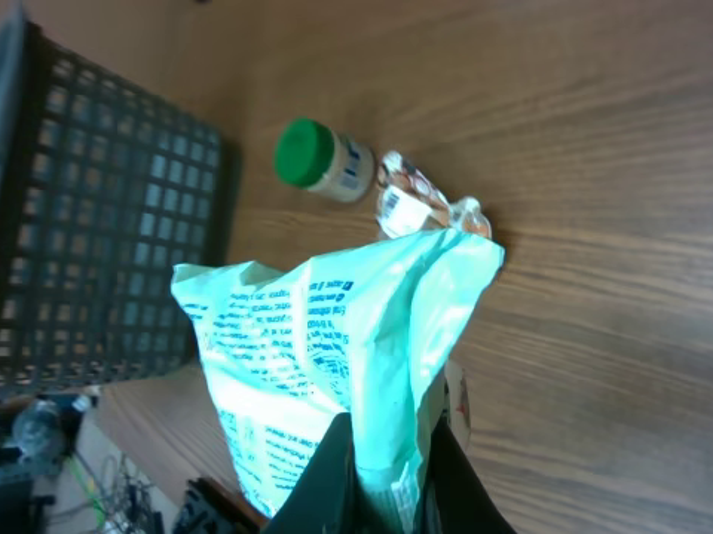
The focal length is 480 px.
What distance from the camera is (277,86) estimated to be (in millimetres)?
678

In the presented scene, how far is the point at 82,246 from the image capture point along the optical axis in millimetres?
551

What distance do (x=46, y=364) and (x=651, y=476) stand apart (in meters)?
0.579

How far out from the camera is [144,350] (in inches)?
24.46

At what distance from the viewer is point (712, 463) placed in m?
0.270

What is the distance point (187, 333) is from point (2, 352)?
198mm

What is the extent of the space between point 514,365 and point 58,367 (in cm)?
48.5

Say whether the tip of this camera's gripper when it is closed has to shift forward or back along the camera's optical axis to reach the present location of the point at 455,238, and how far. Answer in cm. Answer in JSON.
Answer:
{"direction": "back", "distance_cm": 1.8}

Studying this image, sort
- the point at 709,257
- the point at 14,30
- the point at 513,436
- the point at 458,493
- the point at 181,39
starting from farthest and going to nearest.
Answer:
1. the point at 181,39
2. the point at 14,30
3. the point at 513,436
4. the point at 709,257
5. the point at 458,493

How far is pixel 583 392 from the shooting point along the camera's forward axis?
0.329 metres

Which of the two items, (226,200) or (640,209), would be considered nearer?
(640,209)

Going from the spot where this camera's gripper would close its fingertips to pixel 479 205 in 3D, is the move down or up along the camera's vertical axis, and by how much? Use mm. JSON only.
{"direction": "up", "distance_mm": 84}

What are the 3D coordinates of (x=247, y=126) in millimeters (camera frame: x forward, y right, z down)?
(717, -157, -205)

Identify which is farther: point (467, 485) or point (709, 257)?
point (709, 257)

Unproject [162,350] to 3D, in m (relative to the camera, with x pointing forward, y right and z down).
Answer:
(0.637, -0.245, 0.107)

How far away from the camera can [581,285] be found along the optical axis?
342 millimetres

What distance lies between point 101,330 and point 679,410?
576 millimetres

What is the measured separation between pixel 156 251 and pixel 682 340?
1.837ft

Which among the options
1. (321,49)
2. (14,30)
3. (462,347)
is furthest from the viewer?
(321,49)

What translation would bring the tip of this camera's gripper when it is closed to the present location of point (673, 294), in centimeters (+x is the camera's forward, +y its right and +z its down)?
(20.3, 20.0, -1.6)

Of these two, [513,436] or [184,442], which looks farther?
[184,442]

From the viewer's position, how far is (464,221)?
385 mm

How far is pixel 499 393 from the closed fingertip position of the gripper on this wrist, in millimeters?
306

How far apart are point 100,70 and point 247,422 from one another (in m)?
0.550

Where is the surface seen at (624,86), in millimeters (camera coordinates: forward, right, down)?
(340, 200, -135)

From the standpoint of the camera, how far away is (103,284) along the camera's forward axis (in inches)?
22.52

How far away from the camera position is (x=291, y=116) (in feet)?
2.101
